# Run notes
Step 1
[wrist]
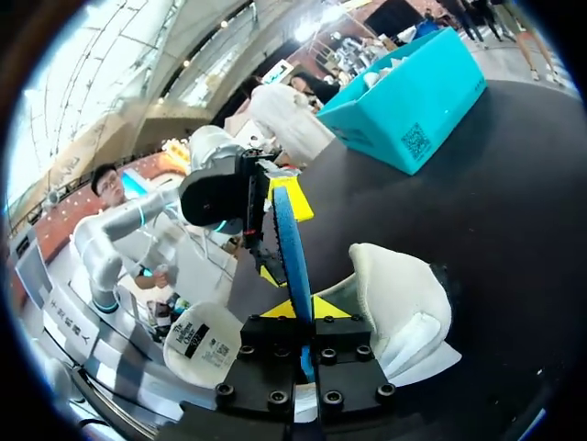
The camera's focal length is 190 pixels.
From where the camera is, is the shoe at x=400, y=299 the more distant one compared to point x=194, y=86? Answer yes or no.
no
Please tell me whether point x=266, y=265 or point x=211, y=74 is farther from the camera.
point x=211, y=74
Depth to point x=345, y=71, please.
approx. 3.60 m
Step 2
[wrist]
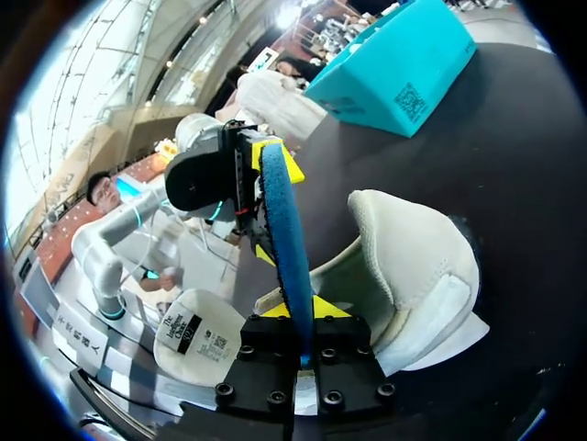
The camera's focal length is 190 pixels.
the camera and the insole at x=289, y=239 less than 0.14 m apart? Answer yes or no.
yes
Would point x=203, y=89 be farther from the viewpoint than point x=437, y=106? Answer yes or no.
yes
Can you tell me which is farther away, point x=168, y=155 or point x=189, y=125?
point x=168, y=155
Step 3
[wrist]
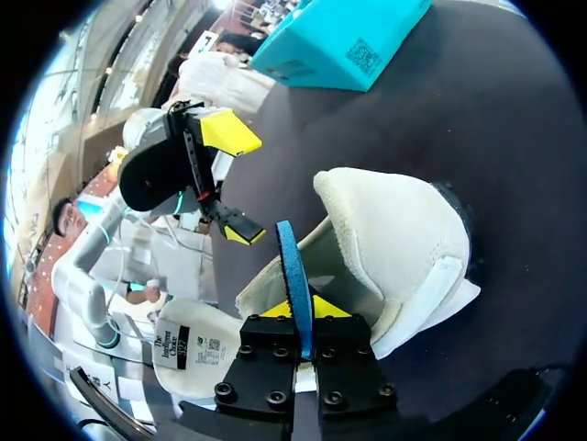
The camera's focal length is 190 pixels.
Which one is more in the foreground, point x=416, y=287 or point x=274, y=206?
point x=416, y=287
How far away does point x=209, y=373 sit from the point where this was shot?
approx. 0.09 m
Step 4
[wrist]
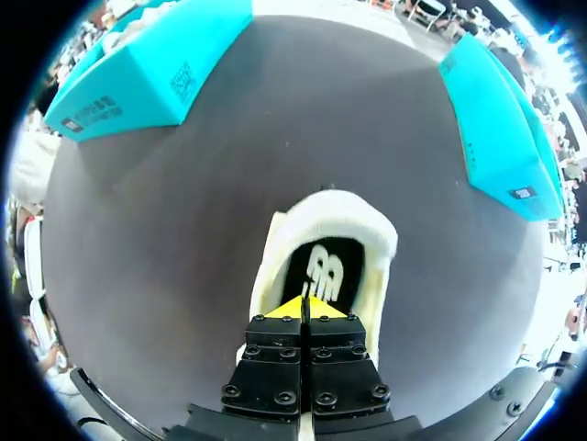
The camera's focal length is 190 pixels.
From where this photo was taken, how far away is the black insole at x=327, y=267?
approx. 0.13 m
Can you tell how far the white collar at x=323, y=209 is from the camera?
approx. 0.10 m
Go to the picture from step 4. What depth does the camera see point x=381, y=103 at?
approx. 0.21 m
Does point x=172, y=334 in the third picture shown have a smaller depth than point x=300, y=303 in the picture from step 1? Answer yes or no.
no
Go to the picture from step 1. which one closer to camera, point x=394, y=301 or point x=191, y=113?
point x=394, y=301
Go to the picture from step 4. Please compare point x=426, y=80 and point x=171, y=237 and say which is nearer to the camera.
point x=171, y=237
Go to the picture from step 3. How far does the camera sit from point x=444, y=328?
approx. 0.10 m
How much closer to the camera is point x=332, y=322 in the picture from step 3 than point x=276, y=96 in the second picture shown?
1.04 m
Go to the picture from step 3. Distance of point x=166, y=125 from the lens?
approx. 0.12 m
